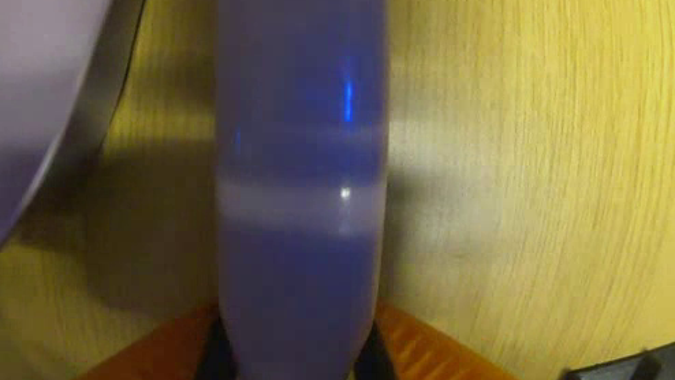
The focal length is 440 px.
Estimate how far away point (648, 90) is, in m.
0.132
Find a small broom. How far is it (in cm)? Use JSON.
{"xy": [301, 92], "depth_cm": 9.0}
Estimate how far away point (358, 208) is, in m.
0.094
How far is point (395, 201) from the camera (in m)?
0.145
